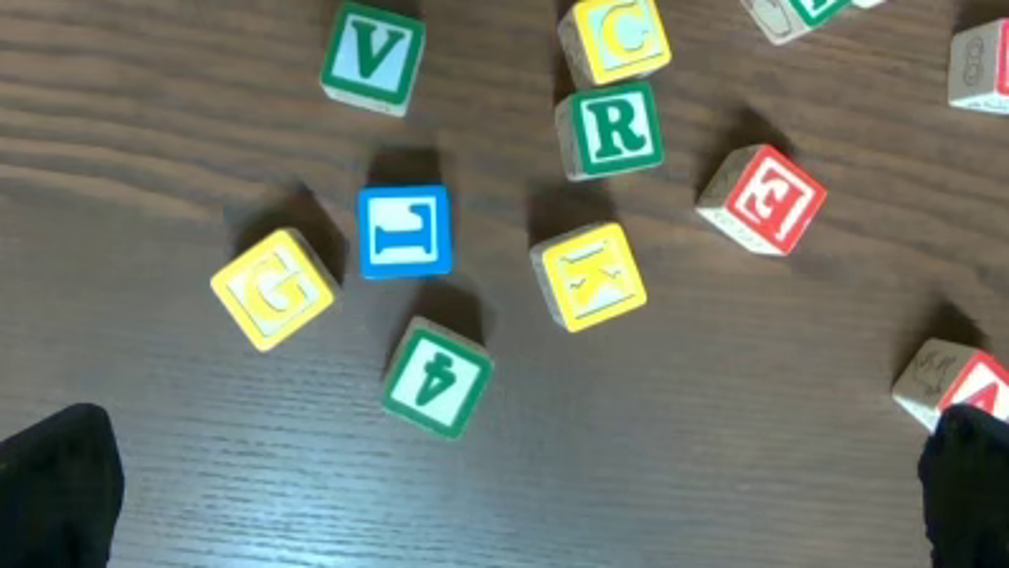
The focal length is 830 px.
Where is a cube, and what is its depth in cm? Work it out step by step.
Location: (272, 285)
Opposite edges: (235, 318), (316, 257)
Size in pixels = sqrt((316 - 235)**2 + (318 - 257)**2) = 101 px
True size ~ 3.3 cm
Distance = focal length * true size / size in pixels = 830 * 3.3 / 101 = 27.1 cm
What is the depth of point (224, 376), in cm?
29.5
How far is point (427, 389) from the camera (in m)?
0.275
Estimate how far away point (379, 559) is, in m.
0.298
